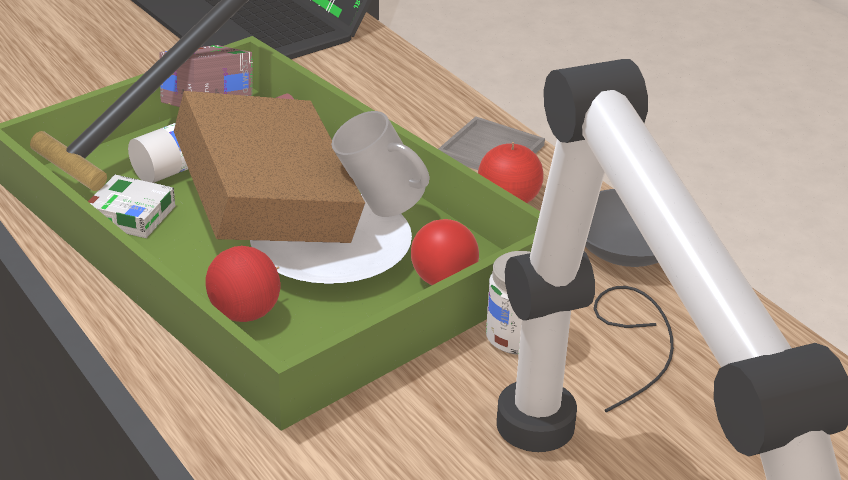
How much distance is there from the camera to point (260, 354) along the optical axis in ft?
4.568

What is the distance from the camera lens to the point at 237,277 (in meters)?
1.496

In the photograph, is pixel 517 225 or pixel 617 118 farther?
pixel 517 225

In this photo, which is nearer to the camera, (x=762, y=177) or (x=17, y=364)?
(x=17, y=364)

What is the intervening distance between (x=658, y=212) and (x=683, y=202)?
0.020 m

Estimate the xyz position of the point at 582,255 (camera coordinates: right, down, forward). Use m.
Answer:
(0.145, 0.014, 1.287)

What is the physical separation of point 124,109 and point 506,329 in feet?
1.897

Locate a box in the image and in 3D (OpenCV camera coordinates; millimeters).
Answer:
(134, 204), at (-345, -42, 1681)

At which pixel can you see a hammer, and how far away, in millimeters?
(129,101), 1744 millimeters

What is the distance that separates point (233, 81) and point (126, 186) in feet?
0.728

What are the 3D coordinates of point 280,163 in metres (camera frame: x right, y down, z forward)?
(-0.166, -0.088, 1.629)

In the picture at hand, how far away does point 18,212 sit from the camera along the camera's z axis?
1716 millimetres

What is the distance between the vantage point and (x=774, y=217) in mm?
3334

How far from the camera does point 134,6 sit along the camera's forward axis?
2.186 metres

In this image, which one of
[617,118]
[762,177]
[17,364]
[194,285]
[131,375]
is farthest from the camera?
[762,177]

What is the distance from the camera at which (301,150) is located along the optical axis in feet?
5.468

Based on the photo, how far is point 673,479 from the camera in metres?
1.371

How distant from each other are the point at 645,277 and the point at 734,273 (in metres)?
0.674

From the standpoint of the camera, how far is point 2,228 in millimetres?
1199
